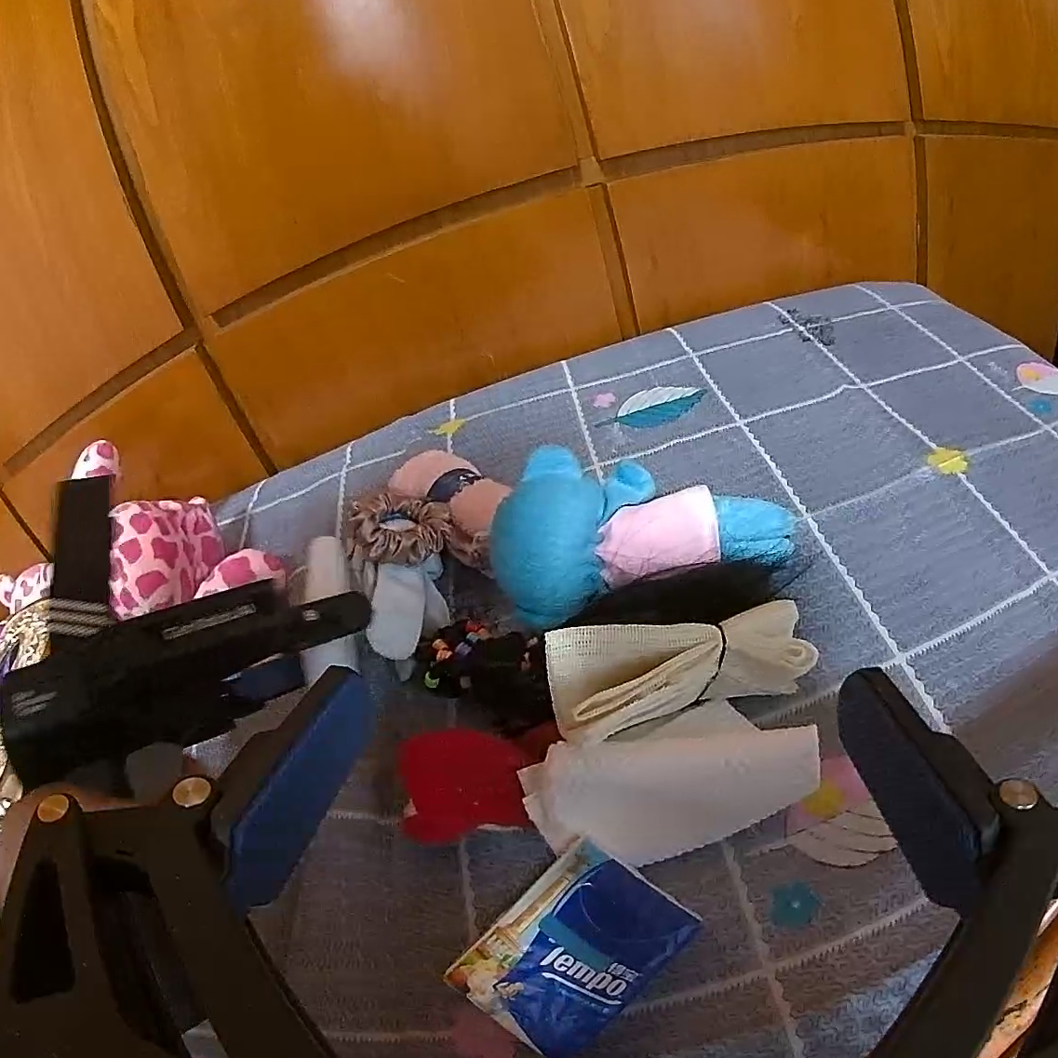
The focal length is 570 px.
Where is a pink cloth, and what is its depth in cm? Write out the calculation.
Position in the image: (663, 533)
Edge pixels: (595, 551), (717, 520)
Size in pixels = √((717 - 595)² + (551 - 520)²) = 126 px
Physical size ≈ 6.1 cm
Depth = focal length · physical size / size in pixels = 570 · 6.1 / 126 = 27.6 cm
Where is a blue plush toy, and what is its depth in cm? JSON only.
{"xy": [570, 538], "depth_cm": 27.3}
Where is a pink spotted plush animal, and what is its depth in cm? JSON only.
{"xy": [167, 555], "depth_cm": 29.6}
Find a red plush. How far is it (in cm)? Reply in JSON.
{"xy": [457, 777], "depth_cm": 19.5}
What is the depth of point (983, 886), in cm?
4.9
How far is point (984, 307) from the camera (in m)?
0.638
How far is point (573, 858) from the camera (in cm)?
16.2
